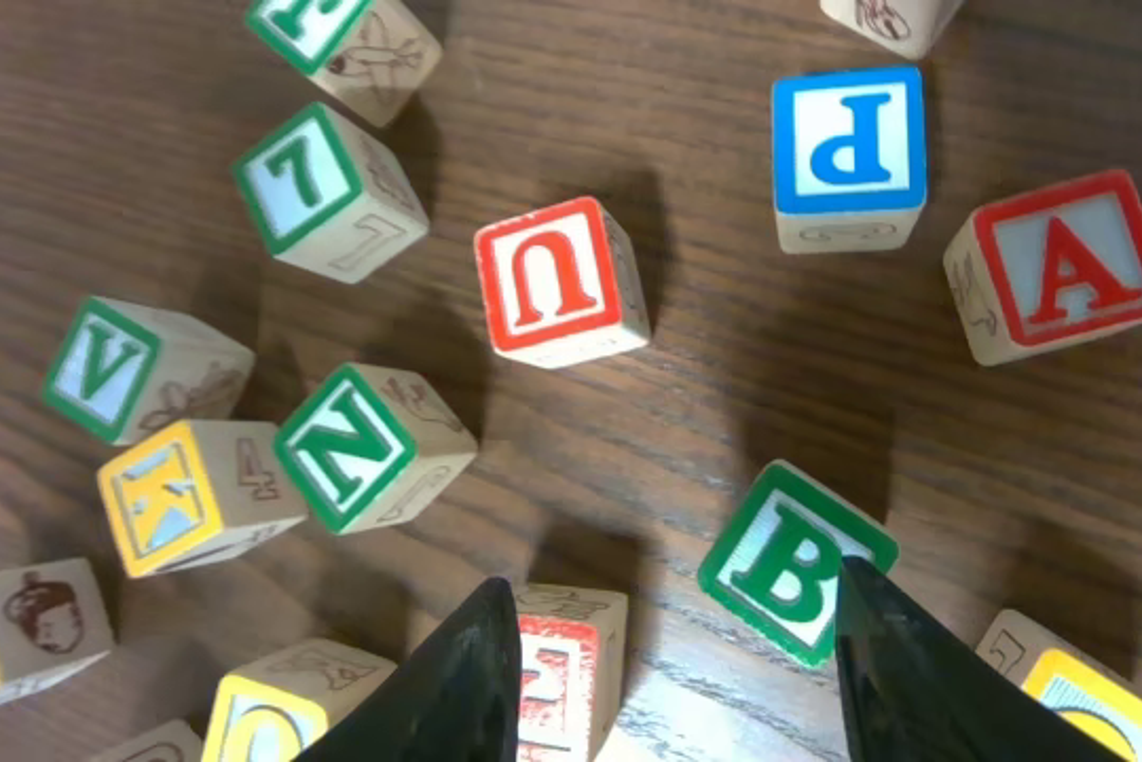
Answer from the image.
As the image shows it, is the cube at (770, 570) left or right of the green block at (347, 445)?
(A) left (B) right
B
Direction in the image for moving the cube at (770, 570) to the green block at (347, 445)? Choose up or down.
(A) up (B) down
A
From this view, does the green block at (347, 445) appear narrower than 7 cm?
(A) Yes (B) No
A
